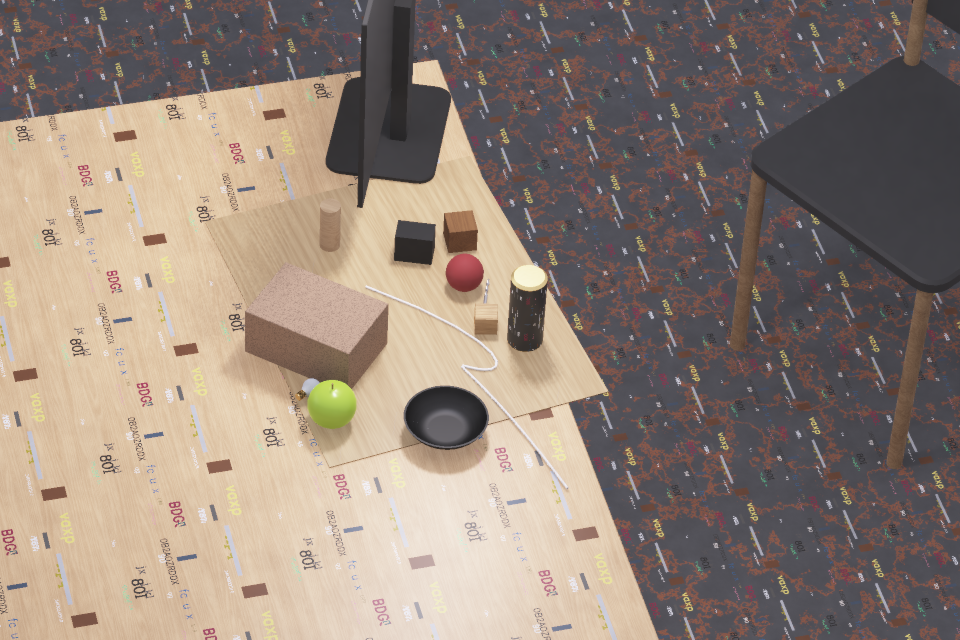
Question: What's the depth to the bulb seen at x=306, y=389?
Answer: 5.20 m

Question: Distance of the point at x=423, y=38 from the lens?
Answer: 7.05 m

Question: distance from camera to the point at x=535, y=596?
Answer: 4.98 m

